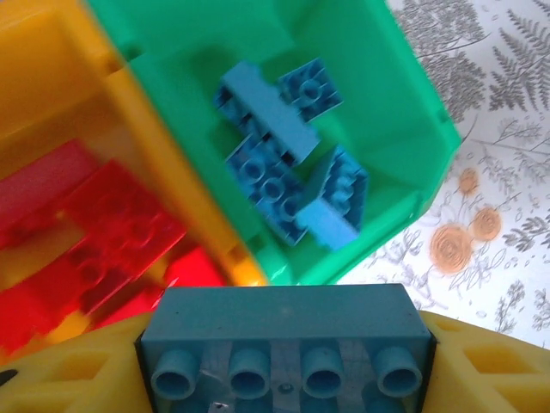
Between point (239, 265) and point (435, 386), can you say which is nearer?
point (435, 386)

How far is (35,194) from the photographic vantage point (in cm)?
15.5

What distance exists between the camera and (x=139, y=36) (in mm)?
127

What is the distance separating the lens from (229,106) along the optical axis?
0.20 meters

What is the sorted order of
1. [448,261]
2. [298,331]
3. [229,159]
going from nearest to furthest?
[298,331] → [229,159] → [448,261]

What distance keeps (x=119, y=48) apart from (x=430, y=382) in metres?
0.15

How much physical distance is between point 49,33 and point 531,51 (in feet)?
1.16

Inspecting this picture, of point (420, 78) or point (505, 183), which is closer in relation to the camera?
point (420, 78)

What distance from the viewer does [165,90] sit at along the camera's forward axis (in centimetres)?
12.9

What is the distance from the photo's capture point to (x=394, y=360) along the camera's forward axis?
6.8 centimetres

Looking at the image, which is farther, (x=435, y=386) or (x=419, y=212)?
(x=419, y=212)

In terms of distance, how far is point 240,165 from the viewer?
0.19m

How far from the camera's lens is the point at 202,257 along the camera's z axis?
0.18 metres

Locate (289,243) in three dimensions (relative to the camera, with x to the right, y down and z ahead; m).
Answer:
(0.007, 0.021, 0.197)

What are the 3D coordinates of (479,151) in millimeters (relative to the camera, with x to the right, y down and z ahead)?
(165, -46, 270)

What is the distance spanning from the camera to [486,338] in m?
0.07

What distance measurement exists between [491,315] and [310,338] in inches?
10.59

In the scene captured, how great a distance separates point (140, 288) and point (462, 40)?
11.79 inches

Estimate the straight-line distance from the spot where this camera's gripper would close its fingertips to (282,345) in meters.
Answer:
0.03

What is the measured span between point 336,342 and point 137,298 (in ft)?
0.42

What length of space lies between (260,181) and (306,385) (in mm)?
139

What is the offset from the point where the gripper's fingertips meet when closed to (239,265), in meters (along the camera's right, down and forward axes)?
(-0.018, -0.011, 0.043)

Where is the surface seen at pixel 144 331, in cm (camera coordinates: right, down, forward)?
(-2.9, 2.7, 7.3)

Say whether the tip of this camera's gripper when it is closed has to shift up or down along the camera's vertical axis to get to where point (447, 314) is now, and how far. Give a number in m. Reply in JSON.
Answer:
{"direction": "down", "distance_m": 0.049}

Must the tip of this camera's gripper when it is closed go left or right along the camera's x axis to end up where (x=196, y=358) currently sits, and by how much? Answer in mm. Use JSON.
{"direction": "left", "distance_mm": 19}

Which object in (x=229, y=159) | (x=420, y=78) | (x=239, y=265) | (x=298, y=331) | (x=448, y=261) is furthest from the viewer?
(x=448, y=261)

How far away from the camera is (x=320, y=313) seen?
0.08 metres
